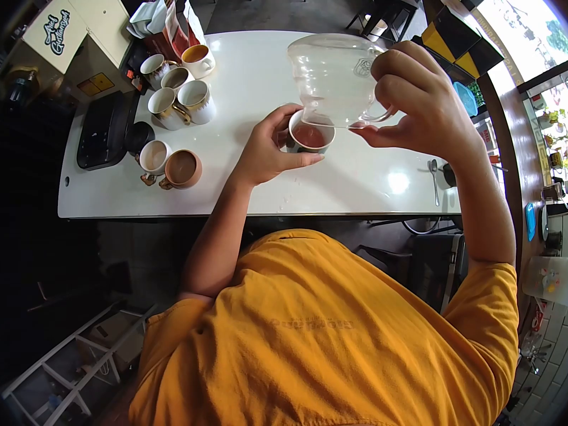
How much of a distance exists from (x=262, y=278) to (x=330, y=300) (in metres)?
0.100

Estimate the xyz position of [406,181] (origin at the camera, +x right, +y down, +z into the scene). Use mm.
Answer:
(338, -91, 534)

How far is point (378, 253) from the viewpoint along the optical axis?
1.294 meters

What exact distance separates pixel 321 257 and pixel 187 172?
0.364 metres

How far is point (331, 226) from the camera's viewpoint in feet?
4.539

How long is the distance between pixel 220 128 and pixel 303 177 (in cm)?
32.2

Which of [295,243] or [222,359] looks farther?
[295,243]

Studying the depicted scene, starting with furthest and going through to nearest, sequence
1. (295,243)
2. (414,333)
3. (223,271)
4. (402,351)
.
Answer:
1. (295,243)
2. (223,271)
3. (414,333)
4. (402,351)

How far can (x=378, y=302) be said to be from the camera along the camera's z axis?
22.6cm

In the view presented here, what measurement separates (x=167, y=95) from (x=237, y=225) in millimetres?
374

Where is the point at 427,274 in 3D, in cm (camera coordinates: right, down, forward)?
(69.5, 29.3, 86.1)

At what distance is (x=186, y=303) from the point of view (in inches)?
11.10

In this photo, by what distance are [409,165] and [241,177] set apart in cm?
48.0

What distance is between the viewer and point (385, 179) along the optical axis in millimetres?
530

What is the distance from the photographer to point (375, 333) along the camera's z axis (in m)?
0.175

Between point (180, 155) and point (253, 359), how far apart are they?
1.464 ft

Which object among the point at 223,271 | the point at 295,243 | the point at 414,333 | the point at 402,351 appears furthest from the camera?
the point at 295,243

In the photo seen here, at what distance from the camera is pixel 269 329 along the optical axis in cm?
18.7

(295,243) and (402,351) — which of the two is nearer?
(402,351)

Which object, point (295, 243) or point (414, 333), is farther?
point (295, 243)

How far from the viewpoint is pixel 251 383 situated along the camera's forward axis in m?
0.136

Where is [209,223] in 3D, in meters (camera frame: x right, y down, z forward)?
(-0.114, 0.015, 0.324)

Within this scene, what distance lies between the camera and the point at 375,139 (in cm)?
19.2
